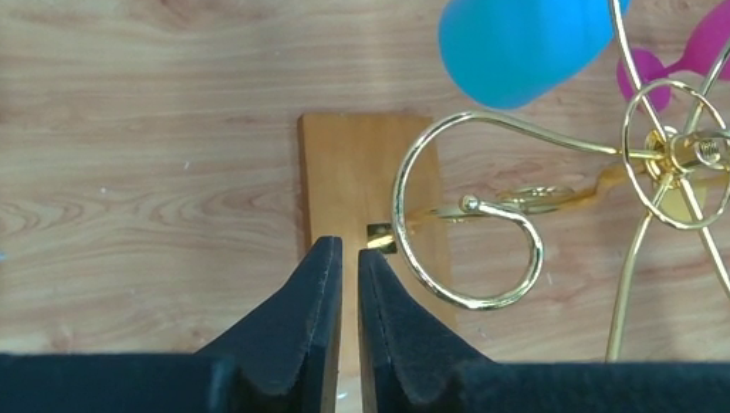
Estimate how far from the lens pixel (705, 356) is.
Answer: Approximately 63.5 cm.
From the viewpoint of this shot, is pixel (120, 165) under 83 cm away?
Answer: Yep.
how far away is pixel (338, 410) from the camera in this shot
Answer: Approximately 48.6 cm.
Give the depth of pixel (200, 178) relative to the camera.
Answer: Approximately 47.7 cm.
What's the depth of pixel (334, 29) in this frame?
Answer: Approximately 54.1 cm.
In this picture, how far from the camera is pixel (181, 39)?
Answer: Approximately 48.8 cm.
